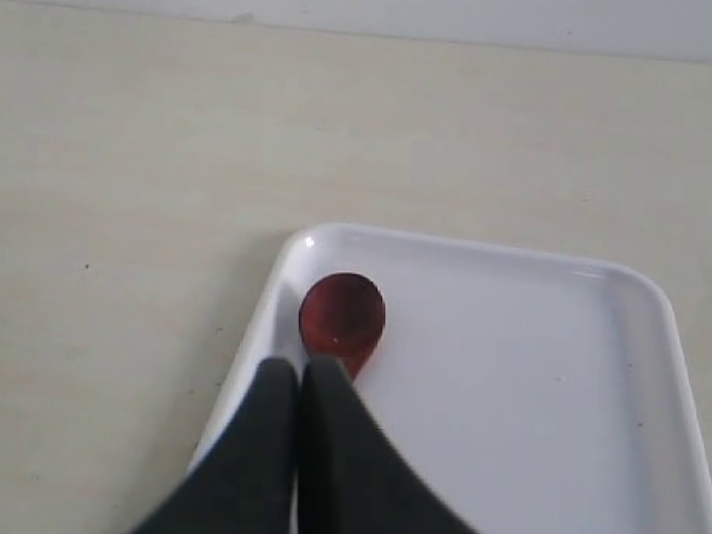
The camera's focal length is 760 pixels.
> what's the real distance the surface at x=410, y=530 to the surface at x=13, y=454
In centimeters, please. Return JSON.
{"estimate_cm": 29.4}
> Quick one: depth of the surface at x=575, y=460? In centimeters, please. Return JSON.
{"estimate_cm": 33.3}
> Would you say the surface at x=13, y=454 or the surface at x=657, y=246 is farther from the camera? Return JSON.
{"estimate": "surface at x=657, y=246"}
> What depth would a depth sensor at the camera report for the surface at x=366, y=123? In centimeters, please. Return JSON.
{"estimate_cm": 54.0}
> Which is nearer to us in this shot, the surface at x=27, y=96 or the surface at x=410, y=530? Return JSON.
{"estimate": "surface at x=410, y=530"}
